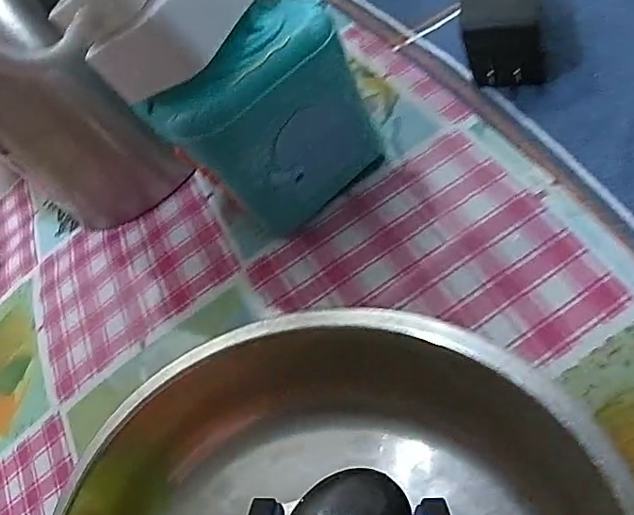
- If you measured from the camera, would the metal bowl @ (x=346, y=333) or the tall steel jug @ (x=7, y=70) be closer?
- The metal bowl
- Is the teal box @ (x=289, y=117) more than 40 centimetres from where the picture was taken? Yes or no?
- No
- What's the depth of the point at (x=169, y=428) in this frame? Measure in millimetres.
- 220 millimetres
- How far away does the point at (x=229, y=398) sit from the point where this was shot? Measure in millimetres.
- 219 millimetres
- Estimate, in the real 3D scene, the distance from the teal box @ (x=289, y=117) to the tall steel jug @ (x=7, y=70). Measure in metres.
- 0.154 metres
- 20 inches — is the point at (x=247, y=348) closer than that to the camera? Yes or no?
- Yes
